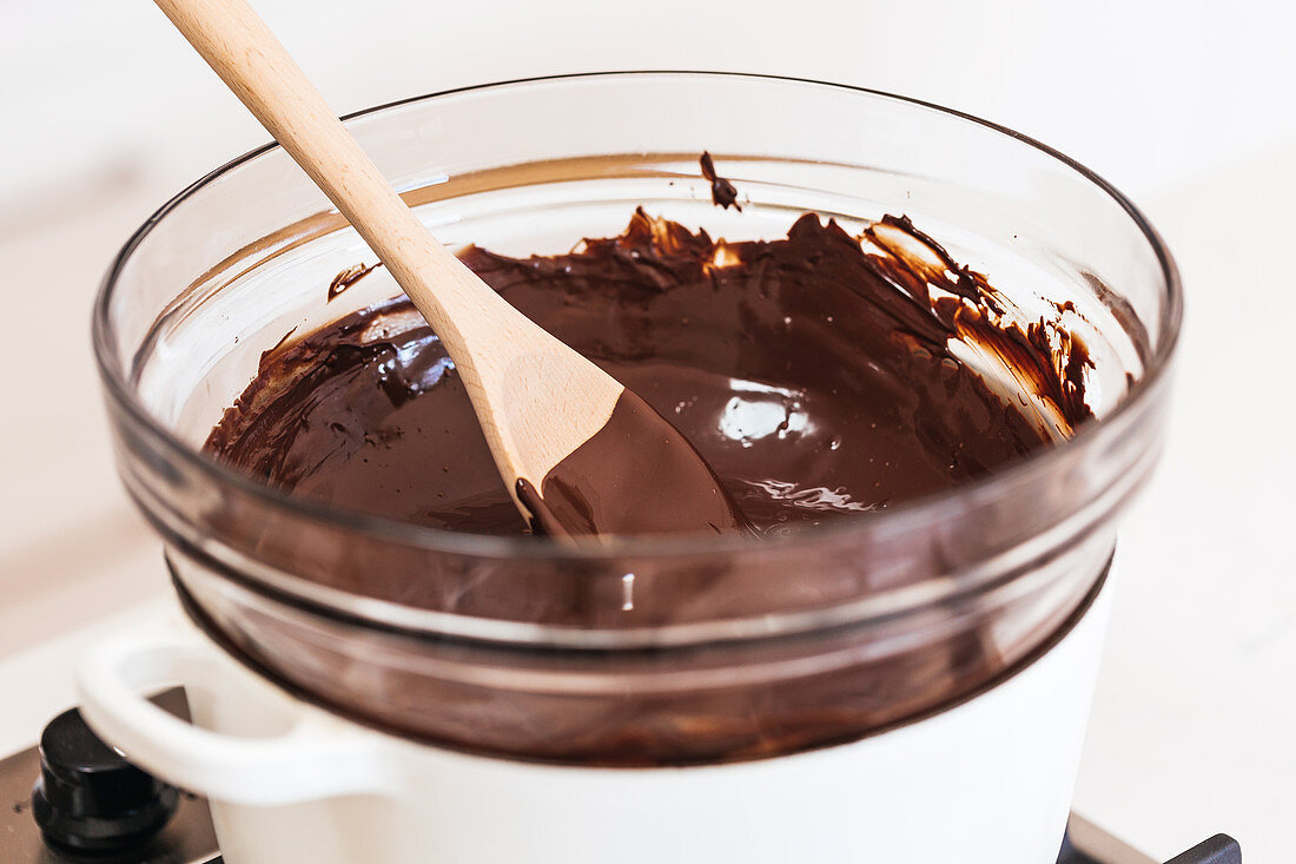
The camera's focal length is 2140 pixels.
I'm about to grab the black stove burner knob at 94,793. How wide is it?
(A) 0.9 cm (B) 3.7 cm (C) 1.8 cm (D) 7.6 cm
(B)
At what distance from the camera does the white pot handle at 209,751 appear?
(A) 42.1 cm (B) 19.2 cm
(A)
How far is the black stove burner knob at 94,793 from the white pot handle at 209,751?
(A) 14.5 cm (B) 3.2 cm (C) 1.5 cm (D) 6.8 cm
(A)
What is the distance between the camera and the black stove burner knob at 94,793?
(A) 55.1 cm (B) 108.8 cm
(A)
